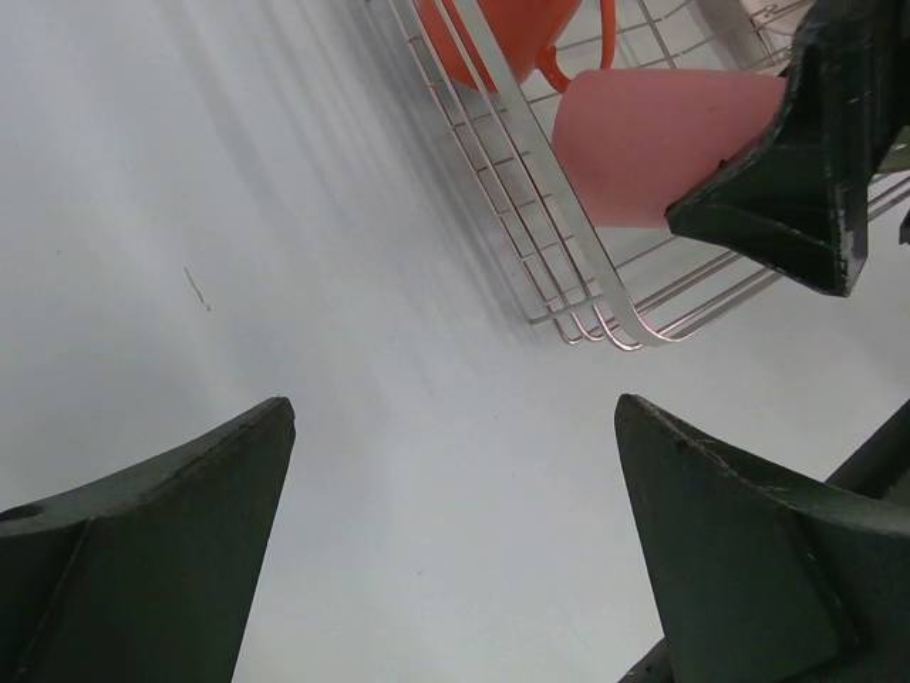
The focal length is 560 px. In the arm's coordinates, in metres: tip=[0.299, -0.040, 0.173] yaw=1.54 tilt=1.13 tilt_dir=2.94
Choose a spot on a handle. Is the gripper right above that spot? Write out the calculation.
Handle: pixel (548, 64)
Going straight down, the gripper lands at: (356, 442)
Error right in the image ≈ 0.100 m
Error up in the image ≈ 0.224 m
Image right, in the arm's axes = (cos(yaw), sin(yaw)) = (cos(1.54), sin(1.54)) = (0.031, 1.000)
Image up, in the arm's axes = (-sin(yaw), cos(yaw)) = (-1.000, 0.031)
Move = error right * image right + error up * image up = 0.100 * (0.031, 1.000) + 0.224 * (-1.000, 0.031) = (-0.221, 0.107) m
Target = tip + move = (0.299, -0.040) + (-0.221, 0.107) = (0.078, 0.067) m
Distance to move = sqrt((-0.221)^2 + 0.107^2) = 0.246 m
Lined up (within 0.02 m)? 0.246 >= 0.02, so no
